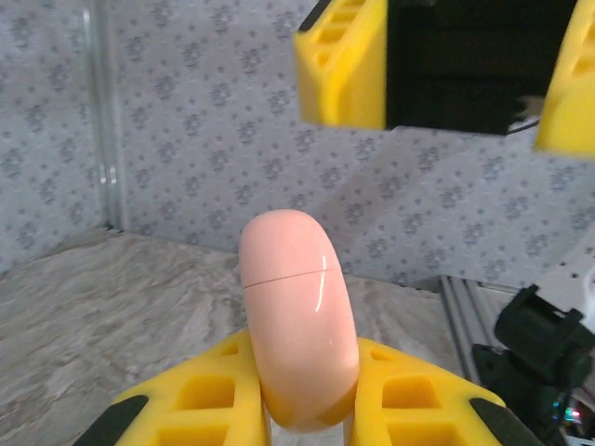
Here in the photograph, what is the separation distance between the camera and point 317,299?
0.065 m

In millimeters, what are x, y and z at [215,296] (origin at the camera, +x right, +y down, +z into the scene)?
(-140, 118, 586)

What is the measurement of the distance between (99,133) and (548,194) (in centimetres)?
87.4

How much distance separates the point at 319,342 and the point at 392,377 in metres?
0.018

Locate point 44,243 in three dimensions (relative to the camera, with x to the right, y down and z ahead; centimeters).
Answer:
(-47.9, 3.8, 67.0)

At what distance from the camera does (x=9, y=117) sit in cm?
57.0

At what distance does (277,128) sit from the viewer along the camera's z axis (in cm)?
70.0

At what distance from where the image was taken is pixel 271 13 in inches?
24.79

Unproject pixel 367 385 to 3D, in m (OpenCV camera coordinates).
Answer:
(0.012, 0.030, 0.067)

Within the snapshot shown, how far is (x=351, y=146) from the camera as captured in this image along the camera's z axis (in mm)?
685

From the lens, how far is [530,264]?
69.5 centimetres

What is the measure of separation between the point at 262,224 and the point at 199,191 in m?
0.741

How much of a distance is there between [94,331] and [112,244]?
0.851ft

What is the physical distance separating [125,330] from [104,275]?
157 mm

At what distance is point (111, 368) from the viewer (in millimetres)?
431

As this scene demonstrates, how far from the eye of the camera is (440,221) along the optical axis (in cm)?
70.2

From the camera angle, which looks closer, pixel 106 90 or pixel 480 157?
pixel 480 157

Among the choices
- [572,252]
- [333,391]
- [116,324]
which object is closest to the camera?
[333,391]

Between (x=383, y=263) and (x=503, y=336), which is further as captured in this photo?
(x=383, y=263)

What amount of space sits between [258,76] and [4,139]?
0.426 meters

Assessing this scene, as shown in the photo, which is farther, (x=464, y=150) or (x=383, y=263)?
(x=383, y=263)

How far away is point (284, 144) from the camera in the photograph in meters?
0.709

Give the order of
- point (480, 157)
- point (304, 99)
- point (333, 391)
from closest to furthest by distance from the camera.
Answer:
1. point (333, 391)
2. point (304, 99)
3. point (480, 157)
